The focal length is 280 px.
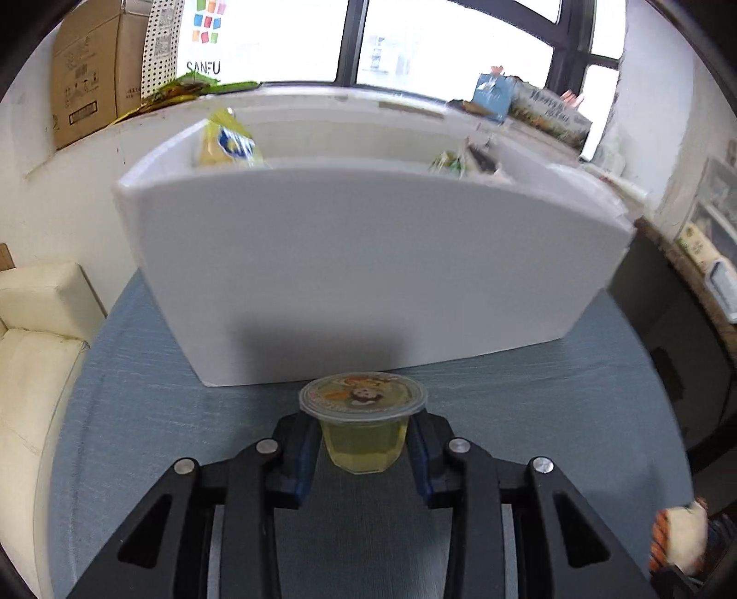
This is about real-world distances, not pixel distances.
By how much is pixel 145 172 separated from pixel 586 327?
360 millimetres

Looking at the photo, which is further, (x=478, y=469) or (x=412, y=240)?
(x=412, y=240)

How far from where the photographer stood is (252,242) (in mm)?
85

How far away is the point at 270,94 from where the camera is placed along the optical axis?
0.852 feet

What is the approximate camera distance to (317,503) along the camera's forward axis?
0.374ft

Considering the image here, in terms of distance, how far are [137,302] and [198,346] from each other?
0.421 feet

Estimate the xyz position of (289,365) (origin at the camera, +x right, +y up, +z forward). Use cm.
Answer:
(-3.9, -2.4, 14.4)

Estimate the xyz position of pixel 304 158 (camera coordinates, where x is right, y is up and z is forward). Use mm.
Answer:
(-57, 157, 242)

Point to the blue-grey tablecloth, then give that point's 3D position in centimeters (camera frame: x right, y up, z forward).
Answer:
(138, 406), at (-13.7, -5.3, 12.6)

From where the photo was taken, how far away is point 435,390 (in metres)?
0.166

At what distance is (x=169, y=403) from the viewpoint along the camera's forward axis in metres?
0.133

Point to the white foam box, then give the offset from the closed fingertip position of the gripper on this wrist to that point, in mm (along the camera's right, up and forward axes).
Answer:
[369,258], offset (2, 57, -29)

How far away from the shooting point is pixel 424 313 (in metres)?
0.134

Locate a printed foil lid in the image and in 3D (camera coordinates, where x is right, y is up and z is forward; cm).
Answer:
[363,396], at (0.0, -2.9, 10.3)

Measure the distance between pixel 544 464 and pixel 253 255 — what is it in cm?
11.5

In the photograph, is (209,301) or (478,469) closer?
(478,469)

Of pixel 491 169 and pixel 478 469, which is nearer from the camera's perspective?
pixel 478 469

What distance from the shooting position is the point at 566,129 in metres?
0.503

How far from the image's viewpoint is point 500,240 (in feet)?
0.353

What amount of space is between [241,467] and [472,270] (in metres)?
0.117
